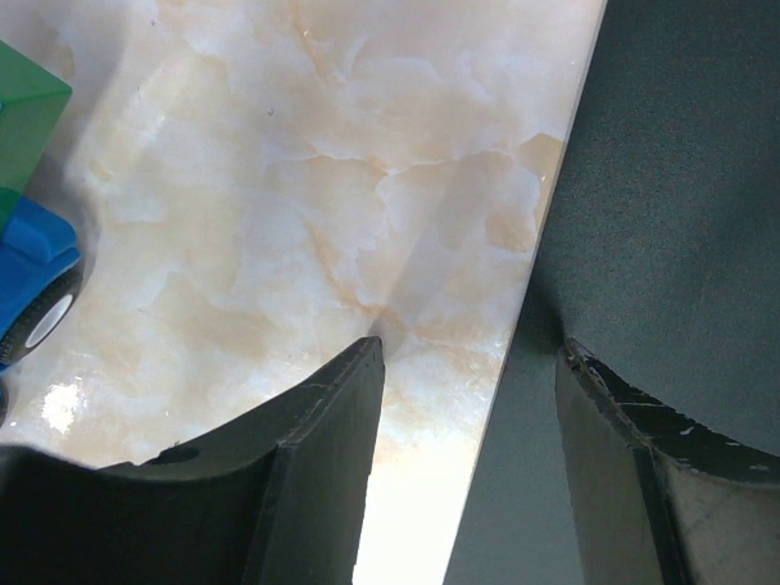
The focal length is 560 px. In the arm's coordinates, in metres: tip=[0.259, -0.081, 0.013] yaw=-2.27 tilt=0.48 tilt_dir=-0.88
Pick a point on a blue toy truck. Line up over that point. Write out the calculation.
Blue toy truck: pixel (21, 248)
Where the gripper would land: (463, 346)
Error right in the image ≈ -0.095 m
Error up in the image ≈ 0.037 m
Image right, in the arm's axes = (cos(yaw), sin(yaw)) = (cos(-2.27), sin(-2.27)) = (-0.644, -0.765)
Image up, in the arm's axes = (-sin(yaw), cos(yaw)) = (0.765, -0.644)
Move = error right × image right + error up × image up = -0.095 × (-0.644, -0.765) + 0.037 × (0.765, -0.644) = (0.089, 0.049) m
Target = tip + move = (0.259, -0.081) + (0.089, 0.049) = (0.348, -0.032) m
Distance to move = √(0.089² + 0.049²) = 0.102 m
Lined up before the move (within 0.02 m)? 0.102 ≥ 0.02, so no
